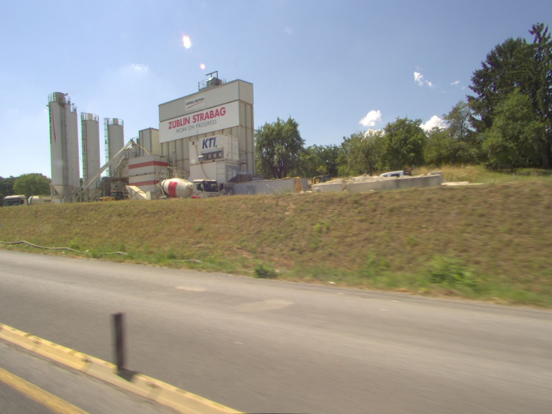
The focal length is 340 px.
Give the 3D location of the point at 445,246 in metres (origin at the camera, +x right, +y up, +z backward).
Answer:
(5.09, -1.15, -10.27)

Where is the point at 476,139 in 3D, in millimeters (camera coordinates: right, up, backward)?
(31296, 10079, -53948)

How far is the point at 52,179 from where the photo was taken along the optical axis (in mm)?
50731

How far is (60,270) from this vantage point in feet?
30.9

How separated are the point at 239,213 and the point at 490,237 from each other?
9.81 m

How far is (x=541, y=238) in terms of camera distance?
944cm

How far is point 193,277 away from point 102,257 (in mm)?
6884

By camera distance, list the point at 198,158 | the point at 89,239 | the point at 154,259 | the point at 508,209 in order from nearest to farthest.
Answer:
the point at 508,209 → the point at 154,259 → the point at 89,239 → the point at 198,158

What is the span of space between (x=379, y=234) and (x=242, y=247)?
5.21 m

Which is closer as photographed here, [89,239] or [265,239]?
[265,239]

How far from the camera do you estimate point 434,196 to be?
12.4 meters

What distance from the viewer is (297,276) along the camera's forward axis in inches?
376

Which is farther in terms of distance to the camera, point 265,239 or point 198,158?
point 198,158

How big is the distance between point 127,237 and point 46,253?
3571 millimetres

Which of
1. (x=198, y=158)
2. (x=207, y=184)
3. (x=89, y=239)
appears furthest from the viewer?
(x=198, y=158)

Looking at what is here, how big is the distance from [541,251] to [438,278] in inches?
117

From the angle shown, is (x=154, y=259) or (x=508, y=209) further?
(x=154, y=259)

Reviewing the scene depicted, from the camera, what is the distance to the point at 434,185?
1532 cm

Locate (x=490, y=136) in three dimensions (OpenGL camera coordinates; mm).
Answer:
(29918, 9427, -48163)

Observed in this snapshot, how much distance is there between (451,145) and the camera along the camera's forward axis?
167 feet

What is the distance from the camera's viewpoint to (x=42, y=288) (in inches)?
277

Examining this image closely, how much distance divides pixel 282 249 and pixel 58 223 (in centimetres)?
1754

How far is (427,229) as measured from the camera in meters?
11.2
